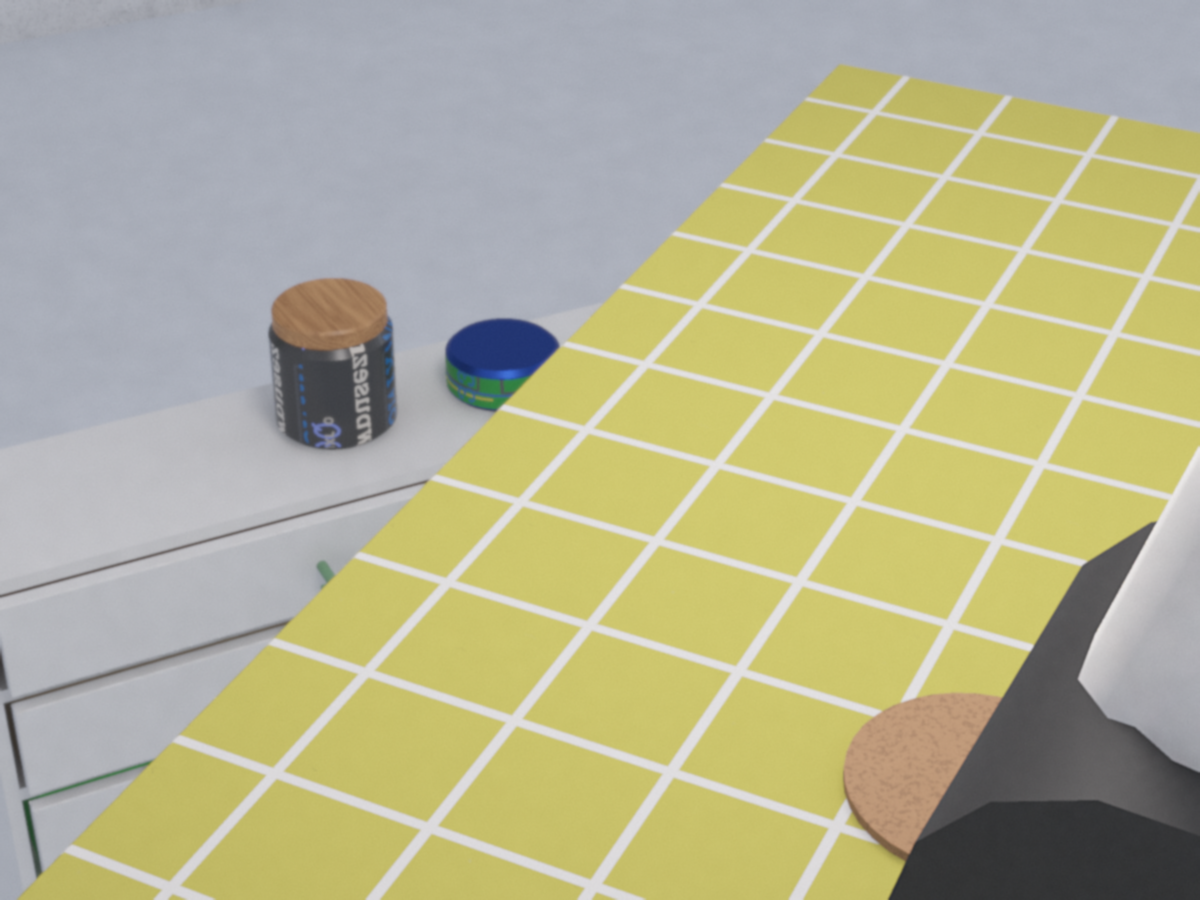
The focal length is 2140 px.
Please report the distance between the lens and point (451, 500). Answer in cm. Answer: roughly 83.6 cm
is point (142, 640) further away than 300 cm from cam
Reply YES or NO. Answer: NO
What depth does the camera see point (275, 434) at (cm)? Answer: roughly 153.6 cm
Distance of point (142, 640) relative to point (1128, 378) (cm)? Answer: roughly 77.2 cm
closer to camera: point (1128, 378) or point (1091, 889)? Answer: point (1091, 889)
What distance separates point (917, 574) from the camera (cm)? Answer: roughly 79.7 cm
camera to point (1043, 644) distance pls
Answer in cm. Answer: roughly 51.7 cm
Kindly provide the distance between point (1043, 644) and point (917, 574). Answer in cm. Answer: roughly 28.1 cm
